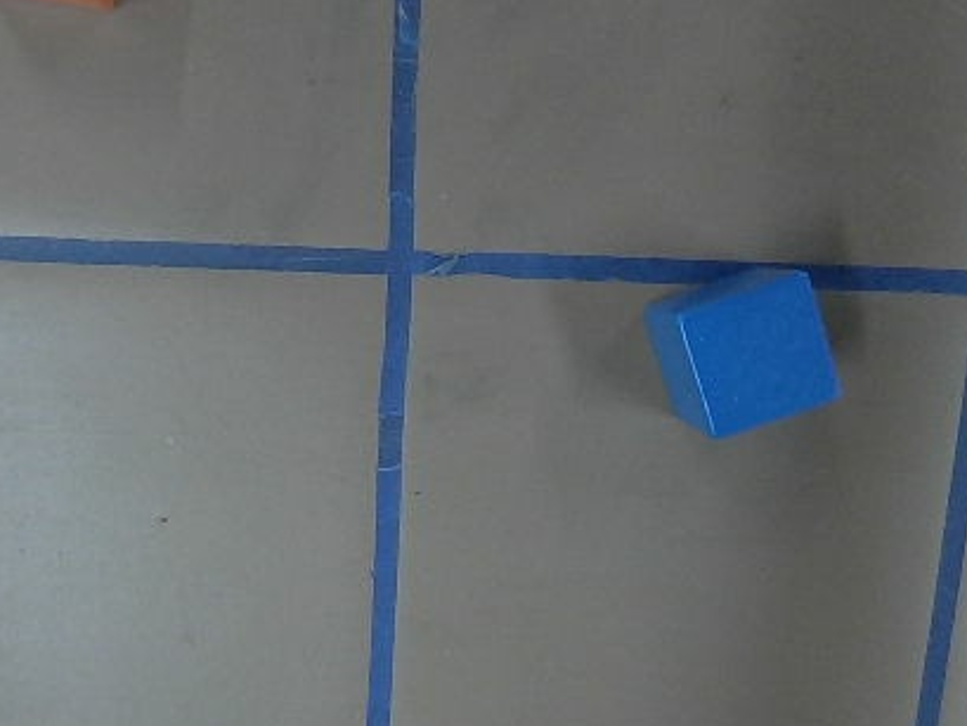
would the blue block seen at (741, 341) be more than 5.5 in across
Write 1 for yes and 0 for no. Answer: 0
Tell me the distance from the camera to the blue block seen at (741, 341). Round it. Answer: ~16 in
